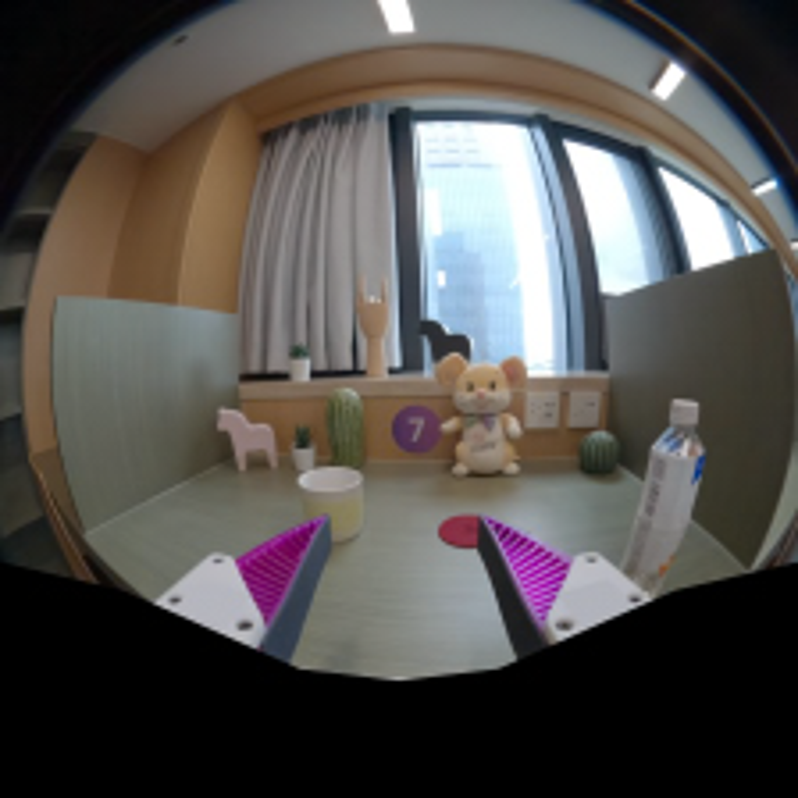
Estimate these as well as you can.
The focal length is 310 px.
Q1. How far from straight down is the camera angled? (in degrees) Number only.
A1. 83

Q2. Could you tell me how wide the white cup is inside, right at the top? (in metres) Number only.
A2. 0.086

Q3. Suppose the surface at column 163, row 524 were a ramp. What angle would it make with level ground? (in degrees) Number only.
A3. 0

